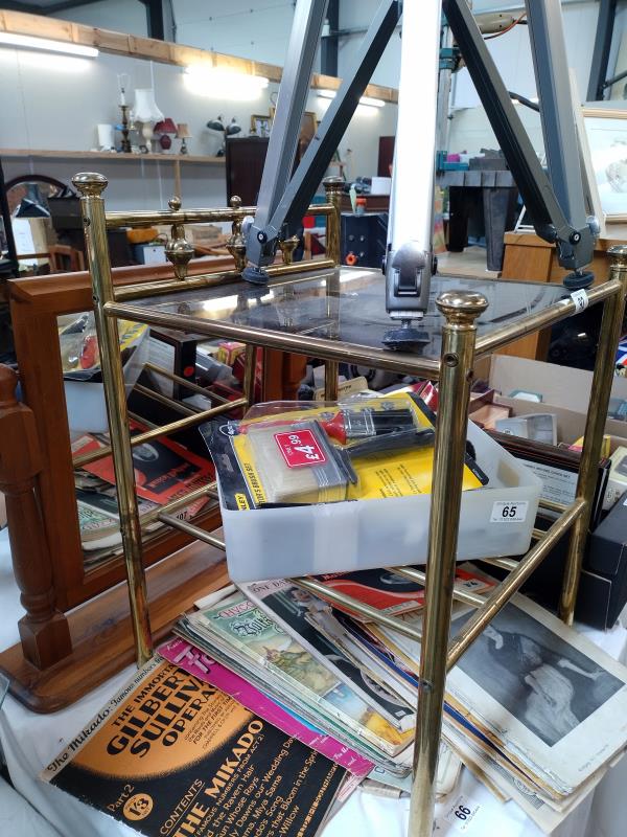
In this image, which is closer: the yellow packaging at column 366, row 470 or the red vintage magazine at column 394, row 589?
the yellow packaging
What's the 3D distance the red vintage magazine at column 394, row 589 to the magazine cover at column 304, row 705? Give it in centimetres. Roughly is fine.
18 centimetres
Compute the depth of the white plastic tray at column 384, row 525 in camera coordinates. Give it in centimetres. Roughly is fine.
82 centimetres
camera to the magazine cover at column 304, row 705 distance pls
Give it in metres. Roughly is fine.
0.88 metres
